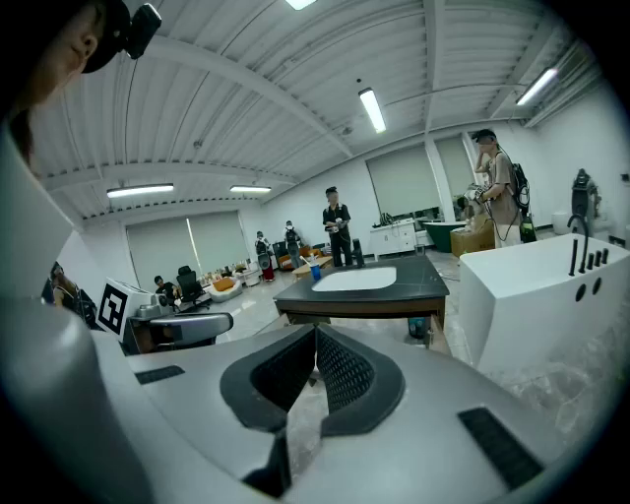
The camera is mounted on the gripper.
Quick one: depth of the surface at <326, 244>? Report lengths in m.
Answer:
4.56 metres
Estimate depth: the surface at <249, 327>. Report lengths in m.
Answer:
2.01 metres
As seen in the photo, which lies farther from the camera: the surface at <315, 199> or the surface at <407, 157>?
Answer:
The surface at <315, 199>
Is the surface at <242, 275> nearer the camera than the surface at <181, 197>, or is it the reverse?
Answer:
The surface at <181, 197>
Give me the range from the camera to the surface at <249, 237>. Report lengths in m.
Answer:
5.14 metres
